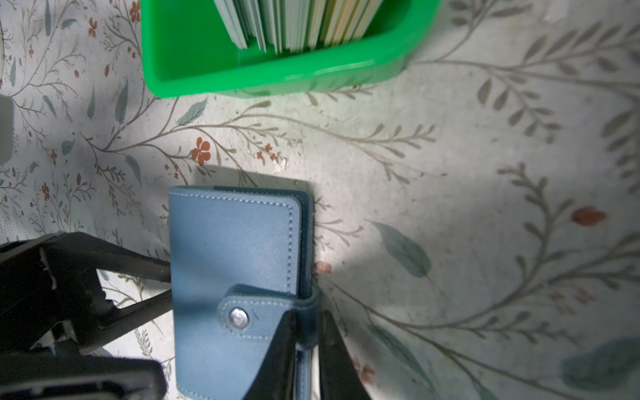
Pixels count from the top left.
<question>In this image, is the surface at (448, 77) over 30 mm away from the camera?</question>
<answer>yes</answer>
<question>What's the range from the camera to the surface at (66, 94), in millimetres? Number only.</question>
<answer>201</answer>
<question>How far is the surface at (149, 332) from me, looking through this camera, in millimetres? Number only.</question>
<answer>173</answer>
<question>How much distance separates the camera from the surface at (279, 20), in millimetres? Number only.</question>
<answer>75</answer>
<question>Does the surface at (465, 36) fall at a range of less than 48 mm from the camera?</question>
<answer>no</answer>
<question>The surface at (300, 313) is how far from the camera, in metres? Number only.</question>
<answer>0.093</answer>
